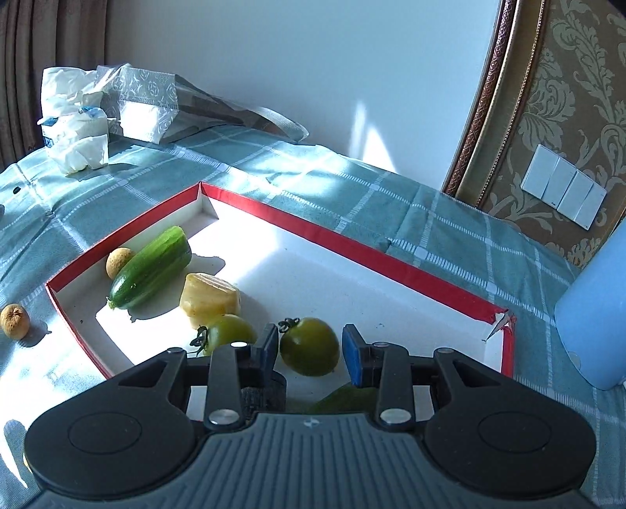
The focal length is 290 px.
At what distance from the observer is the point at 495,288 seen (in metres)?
0.271

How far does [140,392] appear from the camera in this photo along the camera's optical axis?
0.058 meters

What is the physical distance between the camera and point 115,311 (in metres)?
0.183

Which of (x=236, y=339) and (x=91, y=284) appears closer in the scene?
(x=236, y=339)

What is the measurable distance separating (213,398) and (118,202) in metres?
0.314

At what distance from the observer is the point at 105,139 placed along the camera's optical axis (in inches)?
12.26

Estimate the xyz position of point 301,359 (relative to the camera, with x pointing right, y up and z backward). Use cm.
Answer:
(-0.4, -4.6, -13.0)

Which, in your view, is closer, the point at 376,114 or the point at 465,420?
the point at 465,420

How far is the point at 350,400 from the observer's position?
0.452 ft

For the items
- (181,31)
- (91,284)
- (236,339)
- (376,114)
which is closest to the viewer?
(236,339)

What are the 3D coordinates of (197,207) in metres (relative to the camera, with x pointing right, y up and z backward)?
(-0.115, 0.055, -0.281)

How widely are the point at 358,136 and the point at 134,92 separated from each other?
45.7 cm

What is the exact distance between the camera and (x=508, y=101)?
1.078 ft

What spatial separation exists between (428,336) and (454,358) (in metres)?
0.141

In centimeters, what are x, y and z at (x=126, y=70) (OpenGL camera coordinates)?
(-32.5, 33.7, -36.0)

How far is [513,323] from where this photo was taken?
0.187m

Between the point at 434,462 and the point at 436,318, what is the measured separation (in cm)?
19.7

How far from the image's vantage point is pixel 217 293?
182 mm

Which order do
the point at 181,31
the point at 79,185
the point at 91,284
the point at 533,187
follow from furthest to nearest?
the point at 181,31 → the point at 533,187 → the point at 79,185 → the point at 91,284

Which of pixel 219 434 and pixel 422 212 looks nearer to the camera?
pixel 219 434

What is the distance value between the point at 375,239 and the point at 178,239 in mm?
192

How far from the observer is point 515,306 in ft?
0.836

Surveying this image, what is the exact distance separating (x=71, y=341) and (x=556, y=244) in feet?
2.292
